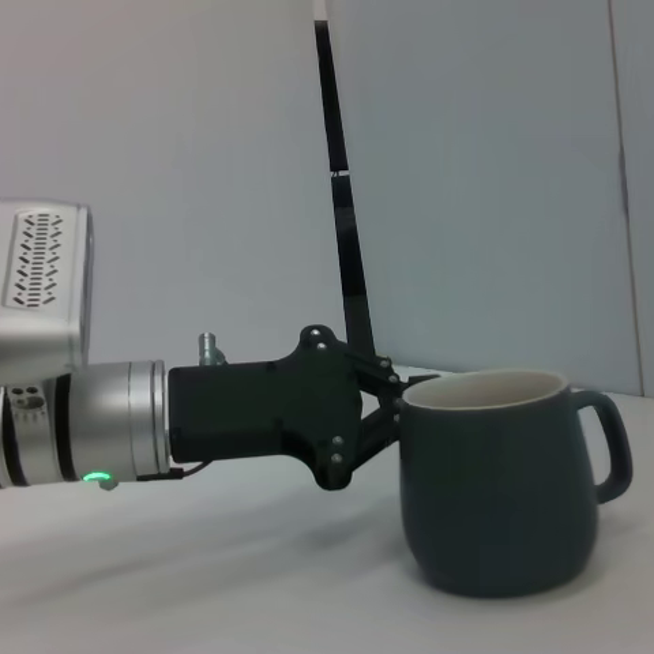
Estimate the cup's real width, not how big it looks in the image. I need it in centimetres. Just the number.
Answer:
12.3
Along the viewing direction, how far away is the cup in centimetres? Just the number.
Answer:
36.9
